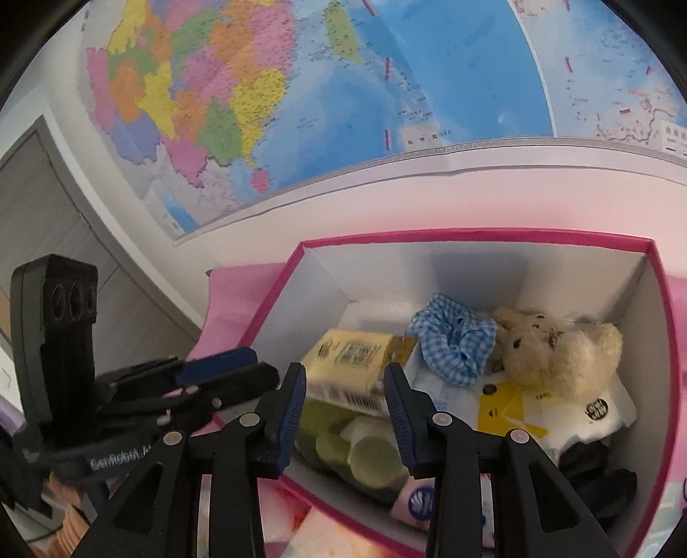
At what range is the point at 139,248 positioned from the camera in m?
0.997

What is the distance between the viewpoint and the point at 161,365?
0.155 metres

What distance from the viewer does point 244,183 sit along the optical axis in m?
0.274

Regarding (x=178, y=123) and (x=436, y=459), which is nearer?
(x=436, y=459)

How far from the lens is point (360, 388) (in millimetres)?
151

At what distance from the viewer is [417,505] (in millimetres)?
95

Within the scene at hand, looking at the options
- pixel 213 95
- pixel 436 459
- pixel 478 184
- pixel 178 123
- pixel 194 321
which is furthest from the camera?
pixel 194 321

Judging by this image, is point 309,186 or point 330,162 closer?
point 330,162

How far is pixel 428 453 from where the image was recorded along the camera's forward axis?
0.069 meters

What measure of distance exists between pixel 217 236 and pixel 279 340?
0.302m

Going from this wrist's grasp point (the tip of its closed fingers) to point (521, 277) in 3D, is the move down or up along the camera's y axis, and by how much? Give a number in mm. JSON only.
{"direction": "up", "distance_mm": 52}

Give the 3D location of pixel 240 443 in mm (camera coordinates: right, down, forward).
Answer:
(-30, 41, 63)

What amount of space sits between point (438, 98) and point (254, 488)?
0.201 metres

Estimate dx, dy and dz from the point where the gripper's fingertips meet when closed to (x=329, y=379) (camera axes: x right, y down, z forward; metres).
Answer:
(-0.011, 0.015, 0.037)

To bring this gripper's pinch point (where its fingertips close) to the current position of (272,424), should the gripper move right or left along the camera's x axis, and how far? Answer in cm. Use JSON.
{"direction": "left", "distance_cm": 2.4}

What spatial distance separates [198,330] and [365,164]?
57.00 inches

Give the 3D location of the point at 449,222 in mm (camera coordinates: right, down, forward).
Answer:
(84, -63, 196)

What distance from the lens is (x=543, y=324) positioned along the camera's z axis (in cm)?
13.5

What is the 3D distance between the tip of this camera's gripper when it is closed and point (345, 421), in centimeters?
5.6

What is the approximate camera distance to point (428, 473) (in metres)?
0.066

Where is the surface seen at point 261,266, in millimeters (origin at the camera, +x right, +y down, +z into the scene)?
(-132, -54, 399)

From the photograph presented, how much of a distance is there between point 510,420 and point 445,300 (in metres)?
0.112

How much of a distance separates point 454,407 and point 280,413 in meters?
0.113

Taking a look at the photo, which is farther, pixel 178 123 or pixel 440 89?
pixel 178 123

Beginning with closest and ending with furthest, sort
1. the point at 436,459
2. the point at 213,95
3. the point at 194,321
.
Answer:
the point at 436,459 → the point at 213,95 → the point at 194,321

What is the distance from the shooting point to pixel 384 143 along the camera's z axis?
166 millimetres

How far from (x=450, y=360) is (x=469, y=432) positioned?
0.094 m
